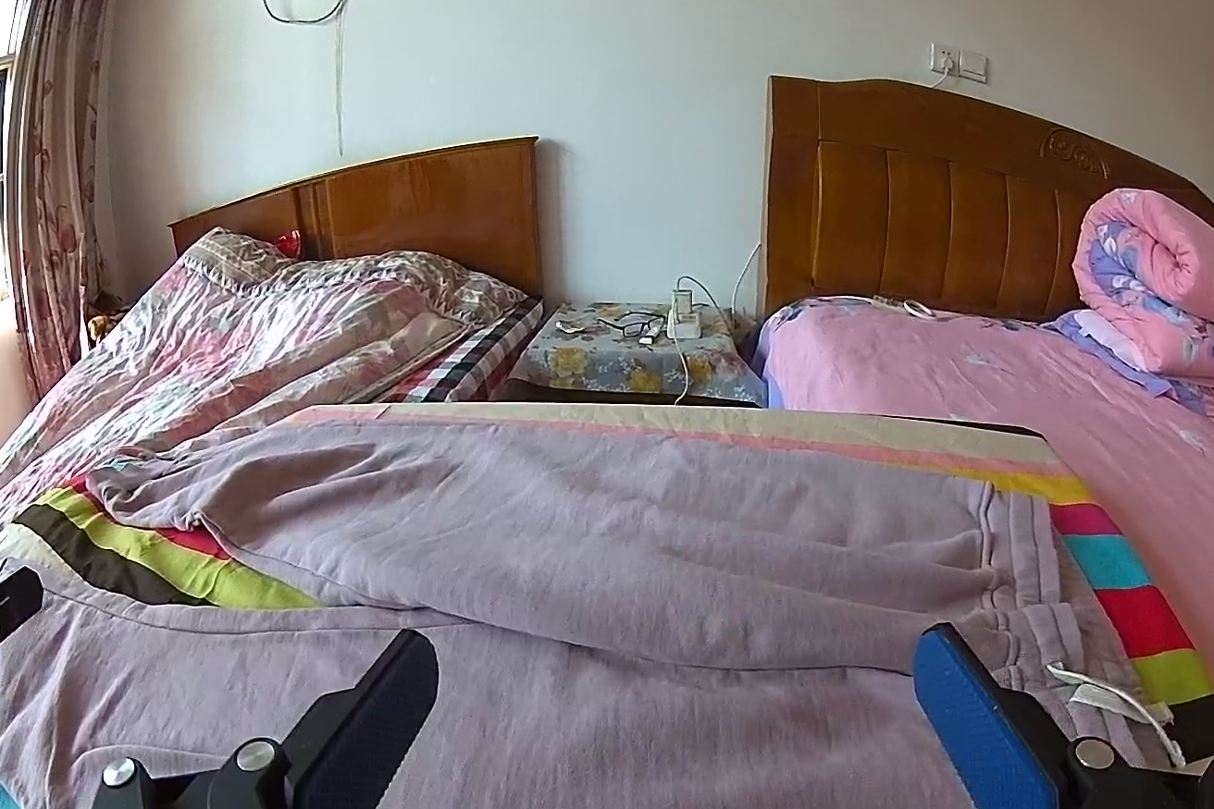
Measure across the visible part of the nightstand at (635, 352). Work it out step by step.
True size ~ 48.6 cm
Edges: (526, 350), (739, 355)
Size in the image = sqrt((739 - 526)**2 + (355 - 350)**2) = 213 px
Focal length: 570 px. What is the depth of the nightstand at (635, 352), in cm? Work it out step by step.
Distance from the camera = focal length * true size / size in the image = 570 * 48.6 / 213 = 130.1 cm
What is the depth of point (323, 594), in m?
0.30
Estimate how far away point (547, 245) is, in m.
1.50
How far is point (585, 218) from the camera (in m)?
1.45
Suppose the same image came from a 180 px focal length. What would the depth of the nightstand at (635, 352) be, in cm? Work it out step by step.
Distance from the camera = focal length * true size / size in the image = 180 * 48.6 / 213 = 41.1 cm
